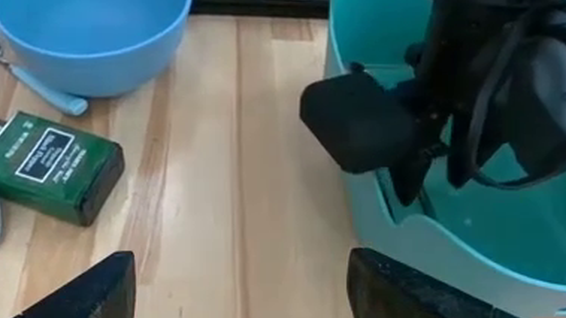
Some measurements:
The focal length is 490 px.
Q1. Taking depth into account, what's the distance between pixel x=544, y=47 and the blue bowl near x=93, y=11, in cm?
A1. 33.7

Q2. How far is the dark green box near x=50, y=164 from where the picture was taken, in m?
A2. 0.304

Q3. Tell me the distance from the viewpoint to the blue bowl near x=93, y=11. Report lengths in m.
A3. 0.412

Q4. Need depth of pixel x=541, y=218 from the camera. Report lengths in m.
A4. 0.377

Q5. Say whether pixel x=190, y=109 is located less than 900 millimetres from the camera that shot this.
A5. yes

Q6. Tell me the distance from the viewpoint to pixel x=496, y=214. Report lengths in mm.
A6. 373

